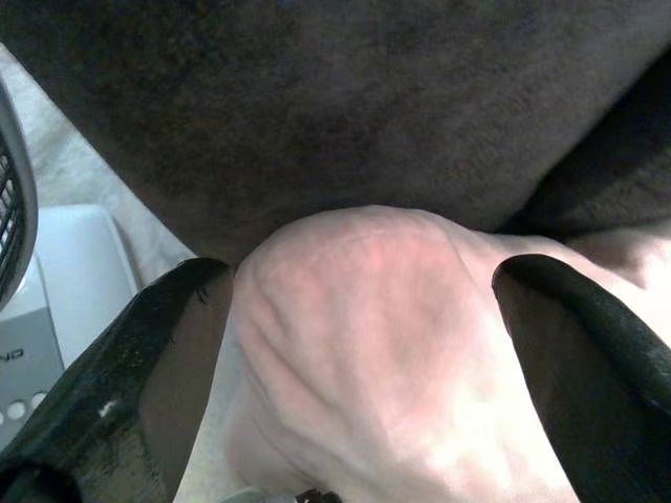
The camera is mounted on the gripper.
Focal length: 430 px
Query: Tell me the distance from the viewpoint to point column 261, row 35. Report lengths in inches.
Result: approximately 3.8 inches
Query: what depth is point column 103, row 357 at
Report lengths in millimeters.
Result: approximately 61 millimeters
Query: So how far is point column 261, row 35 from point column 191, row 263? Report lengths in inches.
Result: approximately 2.1 inches
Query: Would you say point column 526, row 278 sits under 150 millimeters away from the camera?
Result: yep
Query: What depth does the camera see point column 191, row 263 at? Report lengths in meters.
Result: approximately 0.091 meters
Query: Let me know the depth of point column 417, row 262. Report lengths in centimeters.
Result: approximately 15.3 centimeters
